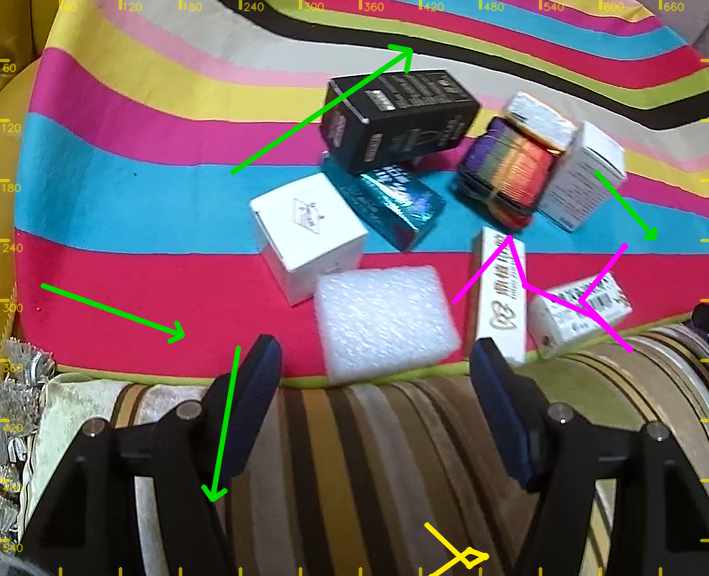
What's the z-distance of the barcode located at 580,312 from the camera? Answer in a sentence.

The range from the camera to the barcode located at 580,312 is 18.0 cm.

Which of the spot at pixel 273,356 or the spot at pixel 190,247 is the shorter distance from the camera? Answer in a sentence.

Looking at the spot at pixel 273,356 and the spot at pixel 190,247, what sits nearer the lens is the spot at pixel 273,356.

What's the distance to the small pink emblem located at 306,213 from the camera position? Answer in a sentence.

The small pink emblem located at 306,213 lies at roughly 15.7 cm from the camera.

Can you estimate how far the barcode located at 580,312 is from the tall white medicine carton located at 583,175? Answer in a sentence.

The tall white medicine carton located at 583,175 and the barcode located at 580,312 are 10.3 cm apart.

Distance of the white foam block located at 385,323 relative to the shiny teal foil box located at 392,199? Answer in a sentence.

The straight-line distance between the shiny teal foil box located at 392,199 and the white foam block located at 385,323 is 7.5 cm.

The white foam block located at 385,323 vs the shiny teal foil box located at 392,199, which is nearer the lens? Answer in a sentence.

Checking the white foam block located at 385,323 against the shiny teal foil box located at 392,199, the one with less depth is the white foam block.

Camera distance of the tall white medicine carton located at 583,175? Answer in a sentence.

The distance from the camera to the tall white medicine carton located at 583,175 is 20.8 cm.

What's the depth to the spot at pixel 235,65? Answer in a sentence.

From where the picture was taken, the spot at pixel 235,65 is about 26.4 cm away.

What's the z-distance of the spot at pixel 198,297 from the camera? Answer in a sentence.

Relative to the camera, the spot at pixel 198,297 sits at a depth of 18.3 cm.

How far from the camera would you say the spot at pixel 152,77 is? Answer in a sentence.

The spot at pixel 152,77 is at a depth of 22.1 cm.

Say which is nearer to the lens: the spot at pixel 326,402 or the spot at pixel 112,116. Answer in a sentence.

Of the spot at pixel 326,402 and the spot at pixel 112,116, the one in front from the camera's view is the spot at pixel 326,402.

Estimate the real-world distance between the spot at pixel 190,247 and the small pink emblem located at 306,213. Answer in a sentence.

Measured point to point, the spot at pixel 190,247 and the small pink emblem located at 306,213 are 8.3 cm apart.

